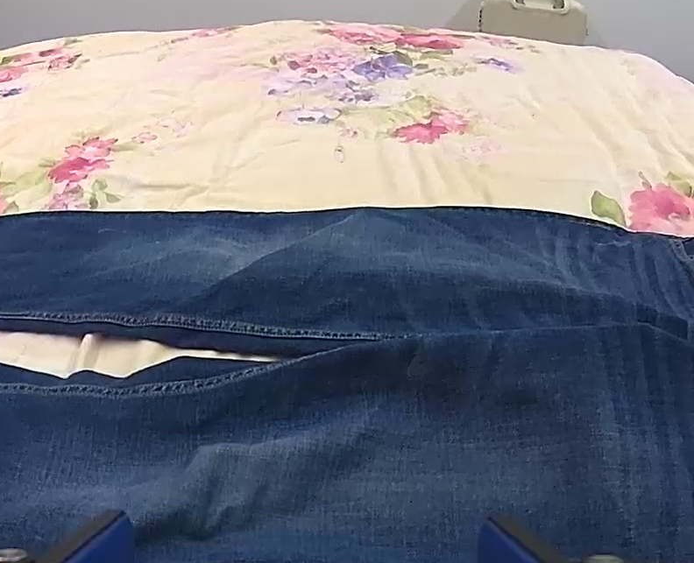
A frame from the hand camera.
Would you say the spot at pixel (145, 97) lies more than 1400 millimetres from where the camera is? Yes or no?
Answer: no
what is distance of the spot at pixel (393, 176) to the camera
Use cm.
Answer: about 69.7 centimetres
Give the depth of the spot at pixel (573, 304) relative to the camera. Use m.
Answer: about 0.487 metres
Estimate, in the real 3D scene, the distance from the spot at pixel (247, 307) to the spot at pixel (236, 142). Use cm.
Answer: about 34.3 centimetres
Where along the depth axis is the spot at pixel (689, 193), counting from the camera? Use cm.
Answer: about 68.4 centimetres
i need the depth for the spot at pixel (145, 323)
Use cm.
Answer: about 49.2 centimetres
